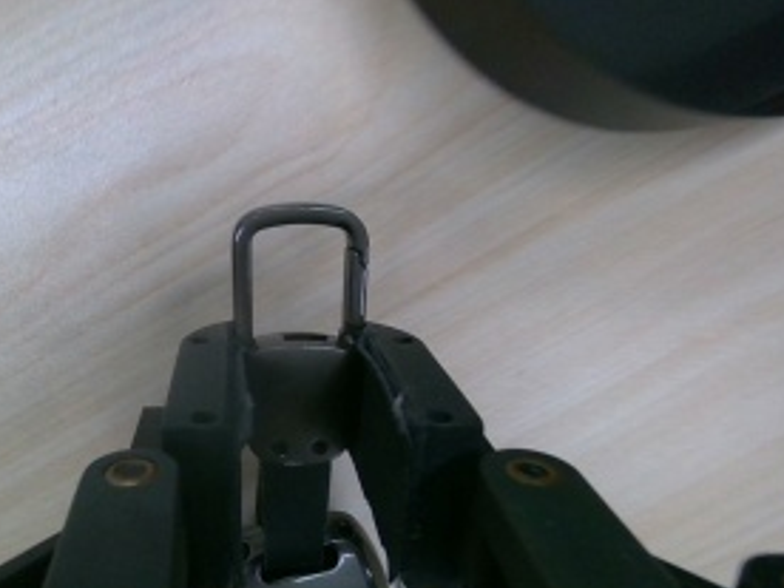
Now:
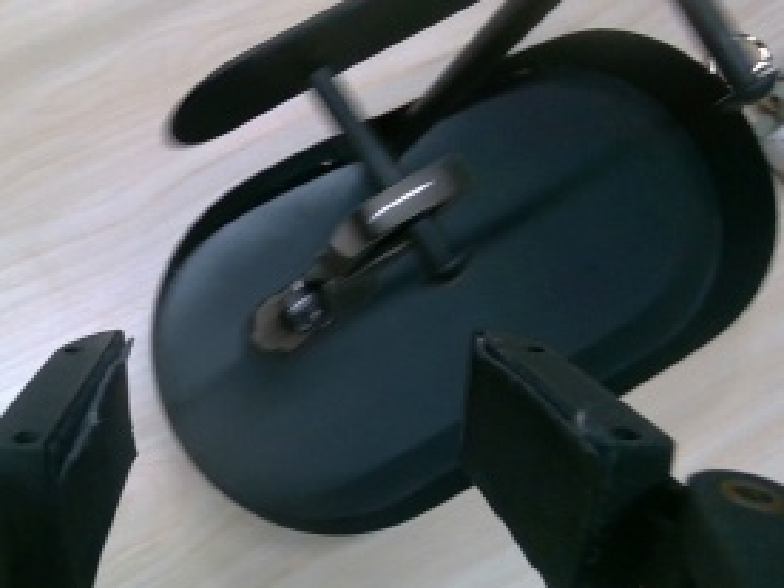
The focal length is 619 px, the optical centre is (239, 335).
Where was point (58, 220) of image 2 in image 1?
out of view
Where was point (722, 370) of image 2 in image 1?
out of view
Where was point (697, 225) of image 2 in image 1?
out of view
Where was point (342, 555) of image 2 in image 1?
[643, 197]
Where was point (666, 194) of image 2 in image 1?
out of view
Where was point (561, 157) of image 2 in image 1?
out of view
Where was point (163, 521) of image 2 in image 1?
[338, 115]
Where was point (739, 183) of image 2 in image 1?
out of view
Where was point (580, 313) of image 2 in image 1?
out of view
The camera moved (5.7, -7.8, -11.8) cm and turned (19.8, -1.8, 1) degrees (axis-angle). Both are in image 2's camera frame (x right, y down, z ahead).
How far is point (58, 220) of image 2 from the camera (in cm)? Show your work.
Match in image 1: out of view, so can't triangulate
Depth ≈ 27.2 cm
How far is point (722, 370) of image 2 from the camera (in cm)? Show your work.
Match in image 1: out of view, so can't triangulate
Depth ≈ 29.3 cm
